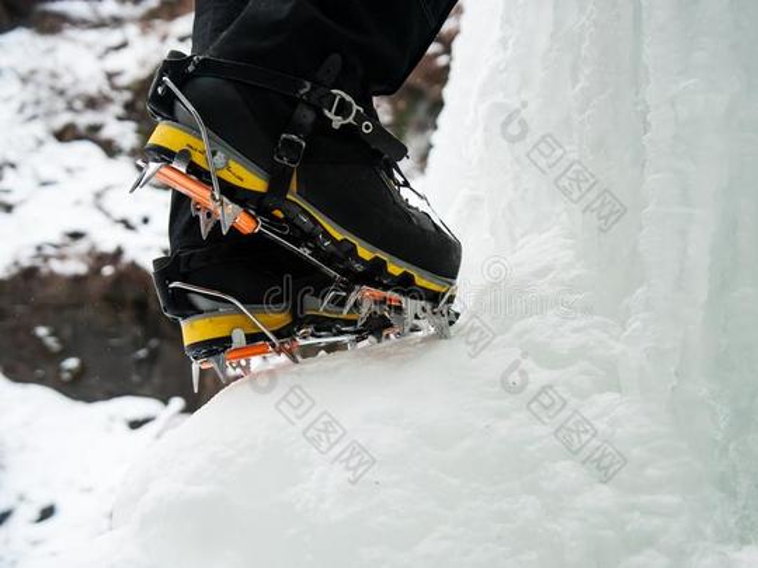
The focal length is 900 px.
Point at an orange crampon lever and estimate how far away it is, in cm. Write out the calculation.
Position in the image: (202, 197)
Endpoints: (159, 170), (256, 230)
Size in the image = sqrt((256 - 159)^2 + (230 - 170)^2) = 114 px
Physical size ≈ 9.2 cm
Depth = focal length * physical size / size in the image = 900 * 9.2 / 114 = 72.6 cm
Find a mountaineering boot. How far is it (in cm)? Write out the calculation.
Position in the image: (302, 170)
Endpoints: (159, 72), (456, 274)
Size in the image = sqrt((456 - 159)^2 + (274 - 72)^2) = 359 px
Physical size ≈ 30.1 cm
Depth = focal length * physical size / size in the image = 900 * 30.1 / 359 = 75.5 cm
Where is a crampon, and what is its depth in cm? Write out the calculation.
Position in the image: (331, 309)
Endpoints: (132, 188), (447, 337)
Size in the image = sqrt((447 - 132)^2 + (337 - 188)^2) = 348 px
Physical size ≈ 32.9 cm
Depth = focal length * physical size / size in the image = 900 * 32.9 / 348 = 85.1 cm
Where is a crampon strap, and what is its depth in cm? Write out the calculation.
Position in the image: (281, 86)
Endpoints: (160, 66), (404, 147)
Size in the image = sqrt((404 - 160)^2 + (147 - 66)^2) = 257 px
Physical size ≈ 21.2 cm
Depth = focal length * physical size / size in the image = 900 * 21.2 / 257 = 74.2 cm
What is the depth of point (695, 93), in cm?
72.7
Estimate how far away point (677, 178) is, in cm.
72.4
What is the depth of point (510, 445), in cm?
70.8
